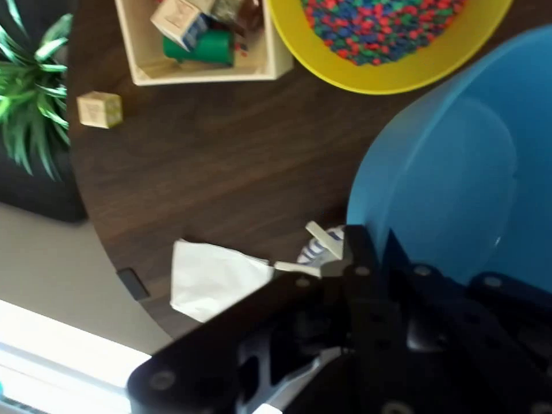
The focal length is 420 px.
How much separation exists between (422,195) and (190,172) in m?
0.321

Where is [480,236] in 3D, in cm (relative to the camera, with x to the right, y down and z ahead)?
(11.6, 1.7, 23.5)

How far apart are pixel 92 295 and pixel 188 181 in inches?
29.49

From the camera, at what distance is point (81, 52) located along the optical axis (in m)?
0.457

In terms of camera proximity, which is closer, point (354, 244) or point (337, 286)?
point (337, 286)

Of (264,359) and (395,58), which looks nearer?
(264,359)

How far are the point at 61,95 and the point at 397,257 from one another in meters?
0.986

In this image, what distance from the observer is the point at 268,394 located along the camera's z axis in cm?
10.7

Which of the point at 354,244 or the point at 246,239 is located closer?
the point at 354,244

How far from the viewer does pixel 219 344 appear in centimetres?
9.4

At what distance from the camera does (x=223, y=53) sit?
383 millimetres

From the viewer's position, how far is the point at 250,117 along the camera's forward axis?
43.4cm

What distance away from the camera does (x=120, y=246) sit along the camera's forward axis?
56.2 cm

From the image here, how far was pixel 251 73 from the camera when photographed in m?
0.353

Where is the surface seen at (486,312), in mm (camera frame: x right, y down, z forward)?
(49, 25, 97)

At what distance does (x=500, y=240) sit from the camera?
0.777 feet

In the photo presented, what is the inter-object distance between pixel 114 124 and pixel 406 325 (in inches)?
17.45
